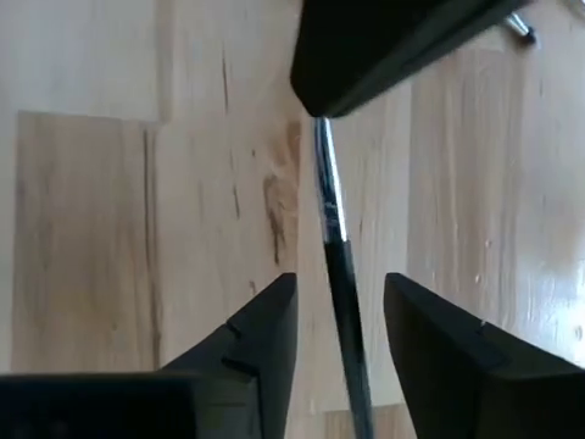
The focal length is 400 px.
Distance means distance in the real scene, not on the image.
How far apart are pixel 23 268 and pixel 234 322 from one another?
0.277ft

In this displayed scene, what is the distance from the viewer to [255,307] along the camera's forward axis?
0.08 m

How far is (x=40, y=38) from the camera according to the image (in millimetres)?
123

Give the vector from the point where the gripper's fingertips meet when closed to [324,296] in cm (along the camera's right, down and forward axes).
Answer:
(-0.4, 0.9, 3.6)

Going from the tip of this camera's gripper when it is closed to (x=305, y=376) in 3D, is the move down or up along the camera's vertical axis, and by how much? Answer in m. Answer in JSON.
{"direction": "down", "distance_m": 0.038}

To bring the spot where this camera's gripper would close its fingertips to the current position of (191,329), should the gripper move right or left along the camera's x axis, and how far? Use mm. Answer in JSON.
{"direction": "left", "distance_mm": 49}

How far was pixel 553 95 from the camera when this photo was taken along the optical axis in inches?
6.65

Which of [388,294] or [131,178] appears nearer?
[388,294]

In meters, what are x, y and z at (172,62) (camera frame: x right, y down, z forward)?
(-0.039, -0.052, 0.132)

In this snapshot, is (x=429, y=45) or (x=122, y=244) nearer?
(x=429, y=45)

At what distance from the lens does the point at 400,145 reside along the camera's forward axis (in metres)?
0.15

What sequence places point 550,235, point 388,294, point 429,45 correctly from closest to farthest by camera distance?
point 429,45 < point 388,294 < point 550,235

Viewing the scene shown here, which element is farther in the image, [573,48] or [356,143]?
[573,48]

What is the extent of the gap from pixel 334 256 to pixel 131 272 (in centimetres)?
7.3

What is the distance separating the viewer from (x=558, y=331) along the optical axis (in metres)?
0.17

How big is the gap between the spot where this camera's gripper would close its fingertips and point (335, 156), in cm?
5.5

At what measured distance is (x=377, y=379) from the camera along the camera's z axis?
149mm

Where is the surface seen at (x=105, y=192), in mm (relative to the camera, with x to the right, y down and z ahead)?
(-59, -9, 127)

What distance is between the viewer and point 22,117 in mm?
122

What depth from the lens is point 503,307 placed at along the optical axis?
0.16 meters

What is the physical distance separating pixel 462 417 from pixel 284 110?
10.9cm

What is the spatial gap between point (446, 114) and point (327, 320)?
0.09 metres

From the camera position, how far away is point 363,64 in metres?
0.07

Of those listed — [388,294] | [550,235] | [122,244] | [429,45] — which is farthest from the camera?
[550,235]

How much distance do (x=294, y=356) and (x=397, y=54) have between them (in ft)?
0.23

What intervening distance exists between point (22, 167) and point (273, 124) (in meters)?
0.08

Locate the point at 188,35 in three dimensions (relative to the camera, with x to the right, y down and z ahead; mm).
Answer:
(-35, -61, 133)
